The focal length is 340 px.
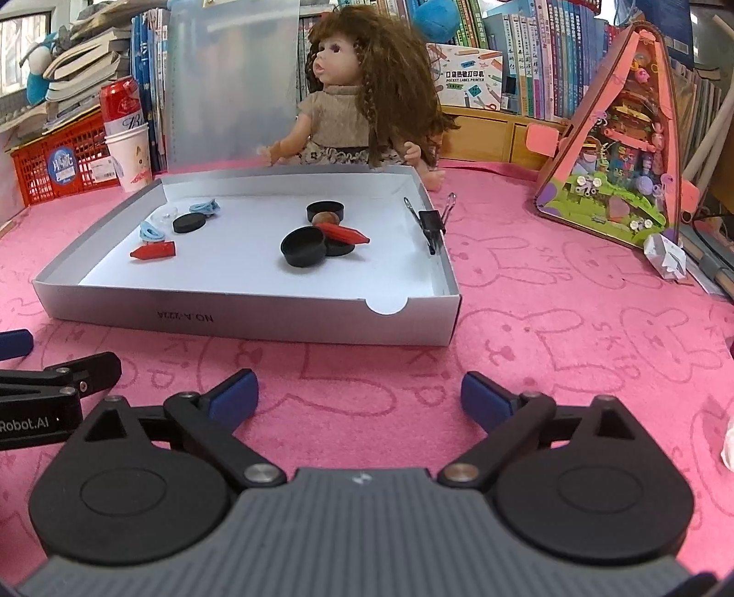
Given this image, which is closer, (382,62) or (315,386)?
(315,386)

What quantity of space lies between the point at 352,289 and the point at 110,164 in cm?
54.5

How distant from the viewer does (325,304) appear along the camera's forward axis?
16.4 cm

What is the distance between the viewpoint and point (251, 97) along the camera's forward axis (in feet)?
1.43

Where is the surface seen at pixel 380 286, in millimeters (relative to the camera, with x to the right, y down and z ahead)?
(12, -4, 225)

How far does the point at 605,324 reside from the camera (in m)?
0.20

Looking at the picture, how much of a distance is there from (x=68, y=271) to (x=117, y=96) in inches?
12.19

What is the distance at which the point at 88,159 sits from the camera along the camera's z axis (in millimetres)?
444

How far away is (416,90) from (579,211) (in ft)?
0.73

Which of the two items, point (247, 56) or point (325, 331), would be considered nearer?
point (325, 331)

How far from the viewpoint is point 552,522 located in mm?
39

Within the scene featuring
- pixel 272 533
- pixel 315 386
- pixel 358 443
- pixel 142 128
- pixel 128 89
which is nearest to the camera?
pixel 272 533

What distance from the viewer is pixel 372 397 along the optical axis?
0.16 meters

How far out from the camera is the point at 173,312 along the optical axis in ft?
0.56

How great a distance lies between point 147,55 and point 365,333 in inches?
22.26

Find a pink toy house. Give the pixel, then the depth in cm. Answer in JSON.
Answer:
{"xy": [620, 152], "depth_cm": 26.3}

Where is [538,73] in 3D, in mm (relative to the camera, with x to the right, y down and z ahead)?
(276, -342, 401)

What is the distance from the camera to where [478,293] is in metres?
0.23
